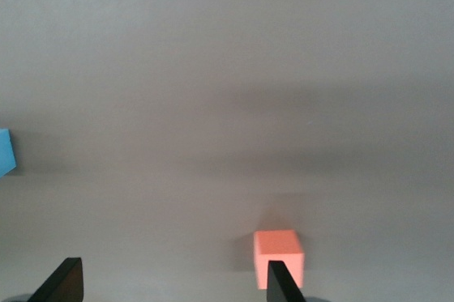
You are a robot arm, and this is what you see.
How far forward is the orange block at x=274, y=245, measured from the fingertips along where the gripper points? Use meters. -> 0.286
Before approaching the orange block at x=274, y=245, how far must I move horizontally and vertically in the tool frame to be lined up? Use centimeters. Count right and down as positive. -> (12.6, 11.3)
